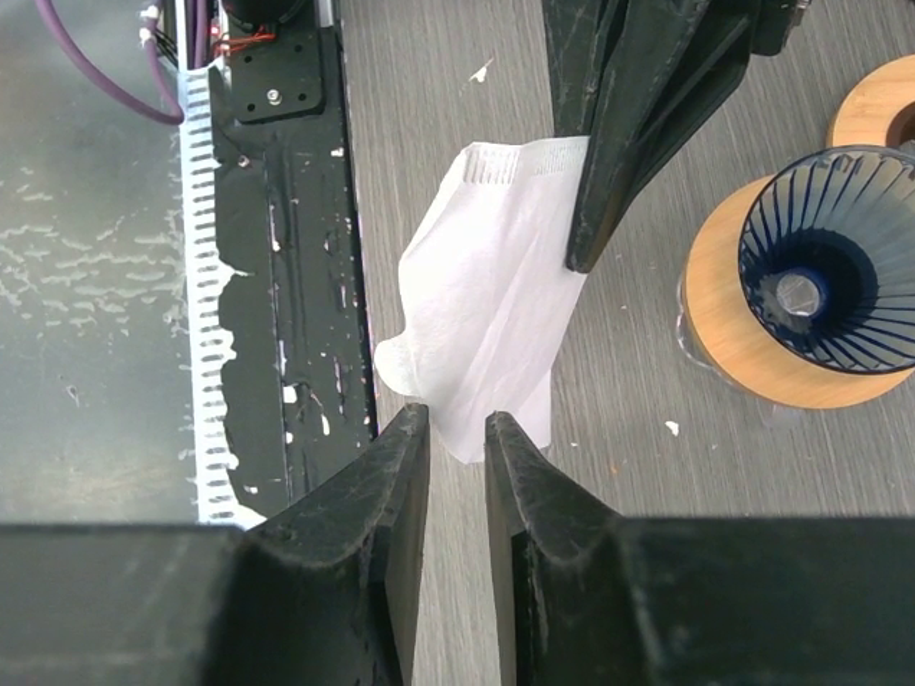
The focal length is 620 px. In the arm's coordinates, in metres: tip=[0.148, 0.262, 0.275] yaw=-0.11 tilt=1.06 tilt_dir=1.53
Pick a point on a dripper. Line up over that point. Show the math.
Dripper: at (865, 262)
Where the gripper would land: (508, 449)
Gap right in the picture ≈ 0.180 m
Gap up in the picture ≈ 0.085 m
Picture right, in the arm's axes = (cos(yaw), sin(yaw)) = (cos(-0.11), sin(-0.11)) = (0.994, -0.110)
Picture up, in the arm's axes = (-sin(yaw), cos(yaw)) = (0.110, 0.994)
Move = gap right × picture right + gap up × picture up = 0.180 × (0.994, -0.110) + 0.085 × (0.110, 0.994) = (0.188, 0.065) m
Goal = tip + move = (0.148, 0.262) + (0.188, 0.065) = (0.336, 0.327) m
Distance to move = √(0.188² + 0.065²) = 0.199 m
Lined up before the move (within 0.02 m)? 0.199 ≥ 0.02, so no
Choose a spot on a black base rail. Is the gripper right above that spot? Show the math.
Black base rail: at (297, 284)
Where the gripper would land: (508, 449)
Gap right in the picture ≈ -0.149 m
Gap up in the picture ≈ 0.116 m
Picture right, in the arm's axes = (cos(yaw), sin(yaw)) = (cos(-0.11), sin(-0.11)) = (0.994, -0.110)
Picture up, in the arm's axes = (-sin(yaw), cos(yaw)) = (0.110, 0.994)
Move = gap right × picture right + gap up × picture up = -0.149 × (0.994, -0.110) + 0.116 × (0.110, 0.994) = (-0.135, 0.132) m
Goal = tip + move = (0.148, 0.262) + (-0.135, 0.132) = (0.013, 0.394) m
Distance to move = √((-0.135)² + 0.132²) = 0.189 m
Lined up (within 0.02 m)? 0.189 ≥ 0.02, so no
